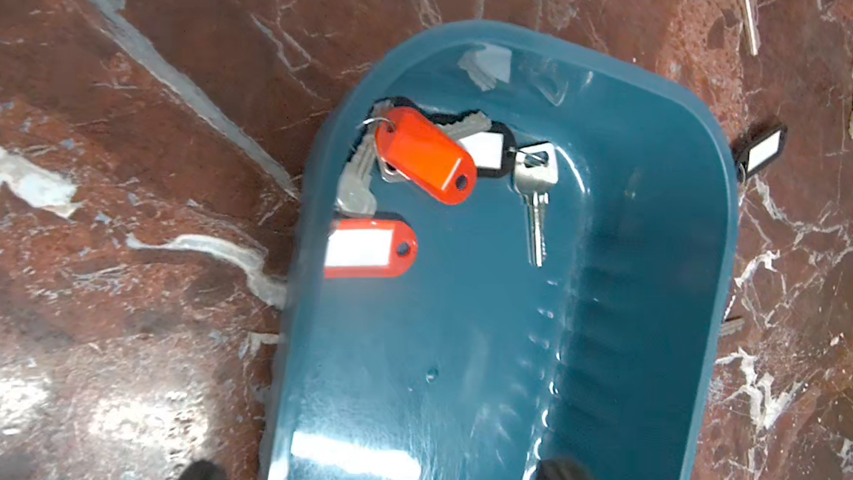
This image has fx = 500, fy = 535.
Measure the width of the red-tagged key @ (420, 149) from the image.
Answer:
Looks like 2.2 cm.
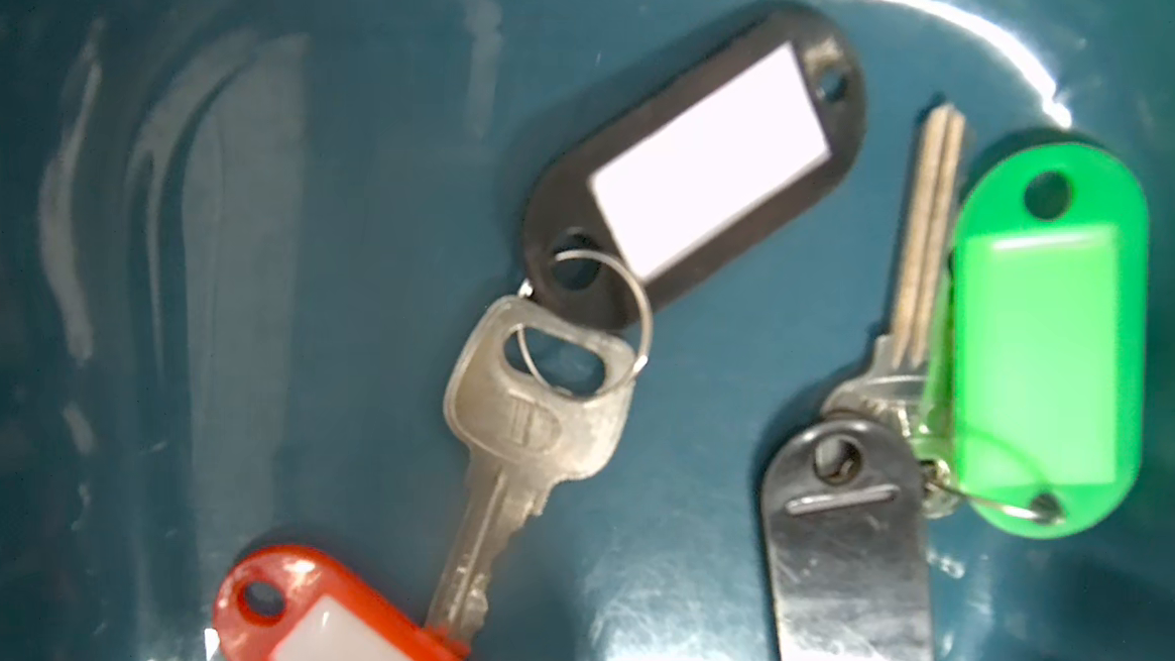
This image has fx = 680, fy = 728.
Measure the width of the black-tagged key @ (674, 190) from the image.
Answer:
Looks like 2.2 cm.
